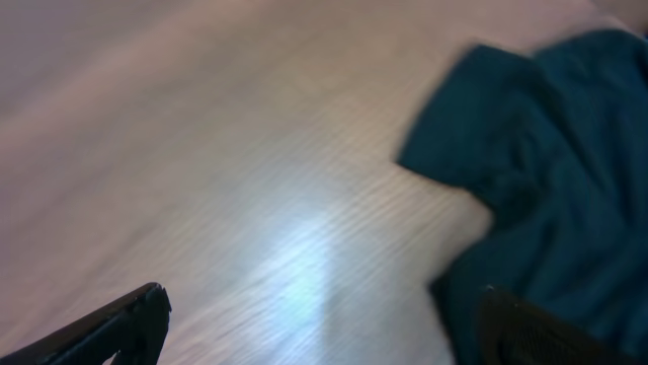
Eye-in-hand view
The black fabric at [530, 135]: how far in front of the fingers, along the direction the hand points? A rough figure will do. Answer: about 27 cm
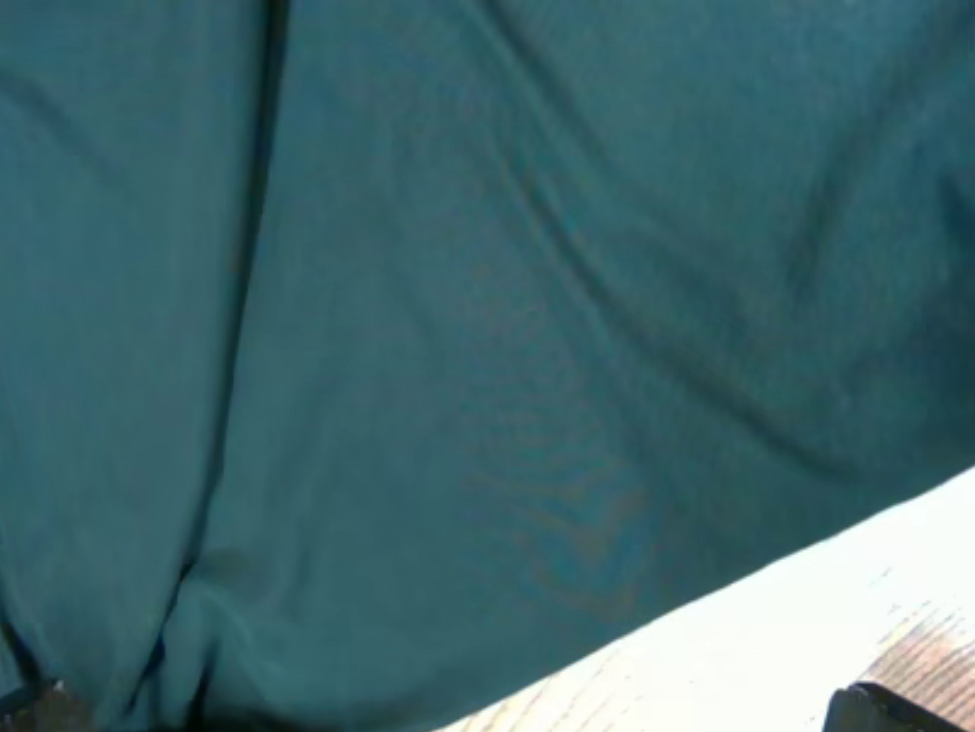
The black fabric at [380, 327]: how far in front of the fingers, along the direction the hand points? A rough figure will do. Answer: about 22 cm
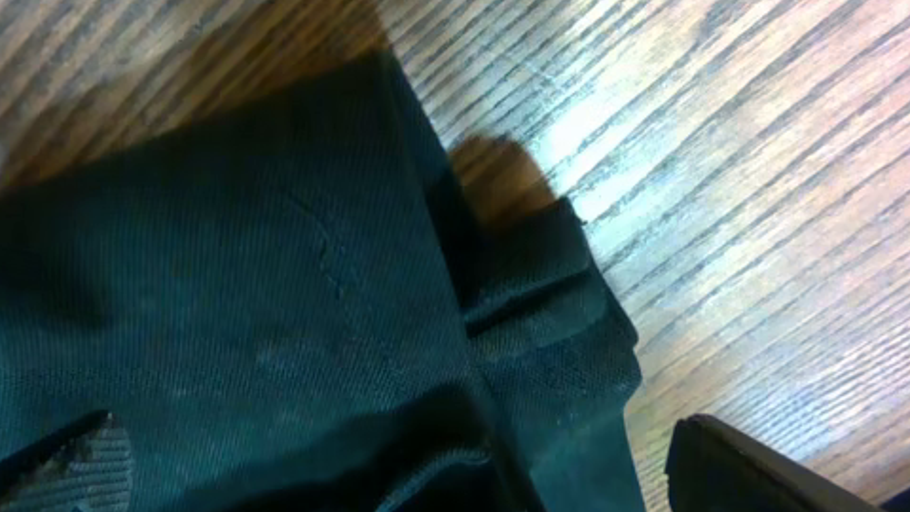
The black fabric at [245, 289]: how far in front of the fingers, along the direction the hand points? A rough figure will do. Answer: about 2 cm
